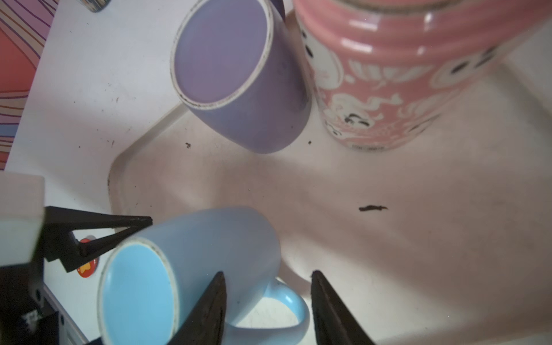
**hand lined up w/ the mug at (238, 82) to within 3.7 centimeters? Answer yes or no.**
No

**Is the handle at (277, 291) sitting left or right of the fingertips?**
Right

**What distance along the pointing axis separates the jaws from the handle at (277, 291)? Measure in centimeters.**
2.6 centimeters

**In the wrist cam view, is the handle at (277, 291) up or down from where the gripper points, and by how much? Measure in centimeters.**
Down: 4.7 centimeters

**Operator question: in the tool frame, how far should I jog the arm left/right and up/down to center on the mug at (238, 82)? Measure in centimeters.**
Left: 1.3 centimeters, then up: 8.1 centimeters

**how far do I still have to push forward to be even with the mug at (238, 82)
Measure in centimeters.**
5.6 centimeters

